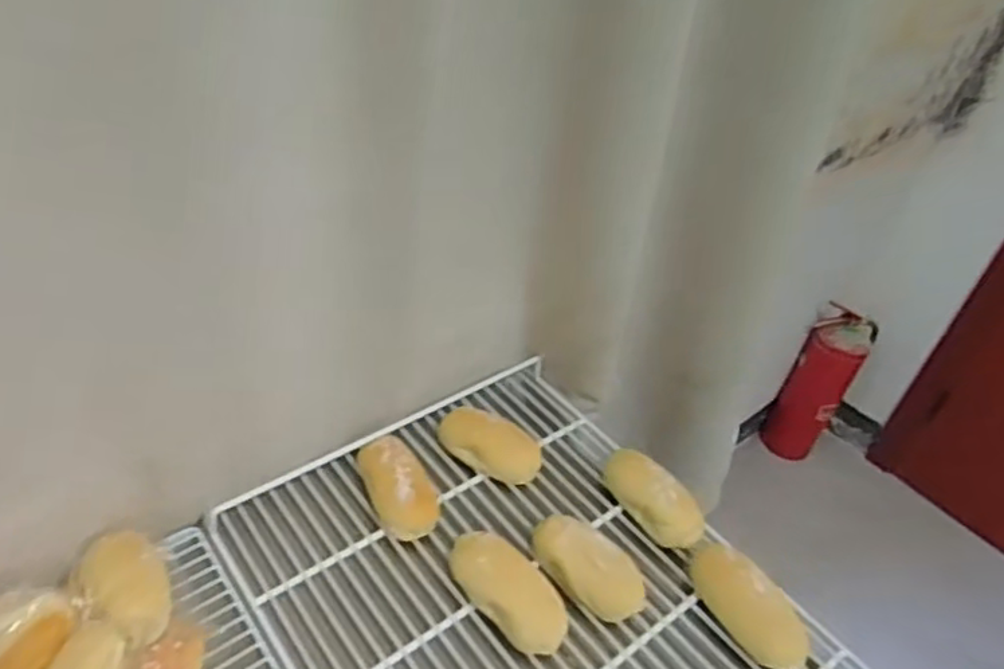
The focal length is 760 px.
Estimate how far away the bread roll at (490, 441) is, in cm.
92.6
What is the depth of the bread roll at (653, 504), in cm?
88.4
